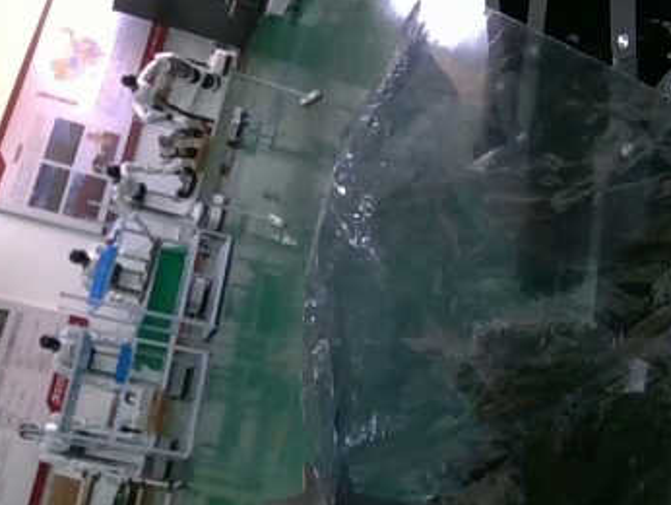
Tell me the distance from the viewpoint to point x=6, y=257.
~751.5 cm
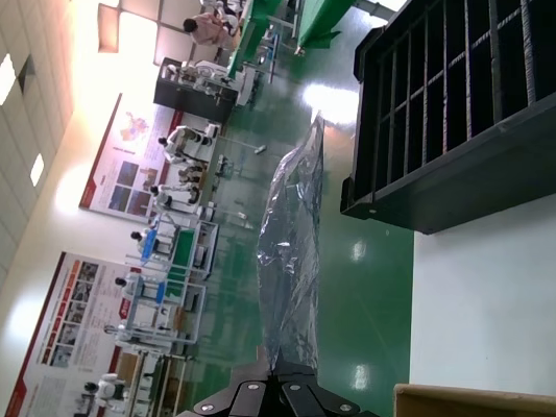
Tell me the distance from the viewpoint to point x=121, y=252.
~783.8 cm
